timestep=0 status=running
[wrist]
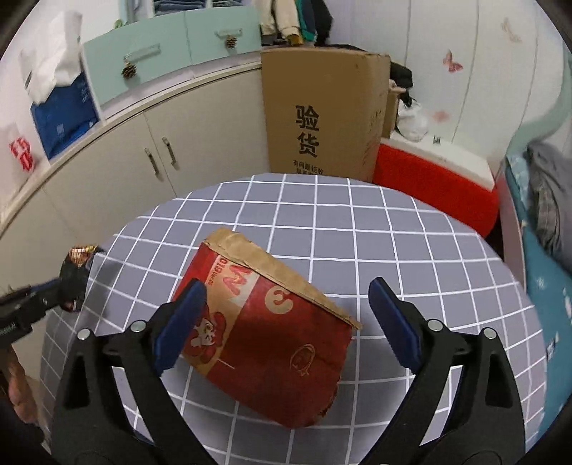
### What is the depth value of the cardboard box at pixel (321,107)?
0.728m

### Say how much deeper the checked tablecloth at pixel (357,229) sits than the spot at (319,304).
0.097m

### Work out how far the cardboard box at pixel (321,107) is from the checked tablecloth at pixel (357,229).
0.677m

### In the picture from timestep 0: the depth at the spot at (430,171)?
0.918m

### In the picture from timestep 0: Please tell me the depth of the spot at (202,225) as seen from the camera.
0.219m

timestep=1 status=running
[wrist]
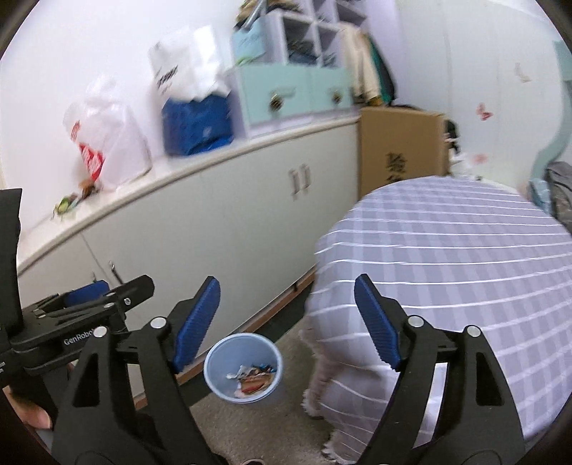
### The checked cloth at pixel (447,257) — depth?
0.235m

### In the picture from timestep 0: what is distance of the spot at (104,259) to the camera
0.189m

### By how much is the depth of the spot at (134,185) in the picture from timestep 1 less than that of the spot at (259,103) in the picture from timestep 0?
0.354m

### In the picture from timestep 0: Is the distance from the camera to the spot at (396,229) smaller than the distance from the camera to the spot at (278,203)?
yes

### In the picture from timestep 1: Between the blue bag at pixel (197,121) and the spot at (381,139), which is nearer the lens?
the blue bag at pixel (197,121)

